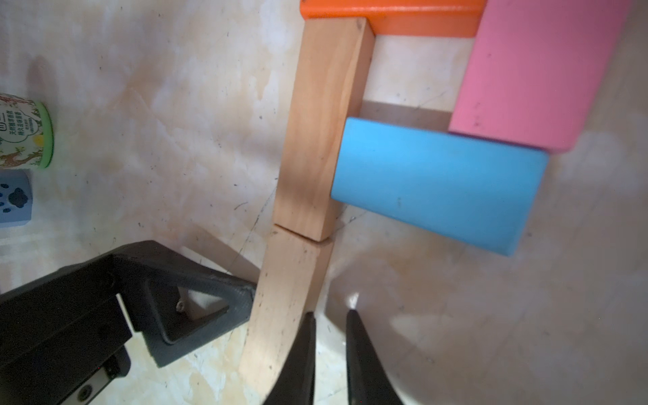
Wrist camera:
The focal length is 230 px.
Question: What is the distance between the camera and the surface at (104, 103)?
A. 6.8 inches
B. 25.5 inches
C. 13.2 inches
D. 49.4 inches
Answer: A.

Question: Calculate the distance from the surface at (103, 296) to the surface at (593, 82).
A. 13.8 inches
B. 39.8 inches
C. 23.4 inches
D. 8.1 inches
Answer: D.

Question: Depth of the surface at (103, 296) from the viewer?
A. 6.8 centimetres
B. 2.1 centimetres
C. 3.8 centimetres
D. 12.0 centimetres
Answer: D.

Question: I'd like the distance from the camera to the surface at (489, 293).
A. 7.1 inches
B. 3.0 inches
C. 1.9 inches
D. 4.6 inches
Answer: B.

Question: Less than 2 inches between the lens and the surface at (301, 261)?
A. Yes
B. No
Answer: B.

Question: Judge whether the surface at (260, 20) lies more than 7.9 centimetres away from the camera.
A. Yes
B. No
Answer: A.

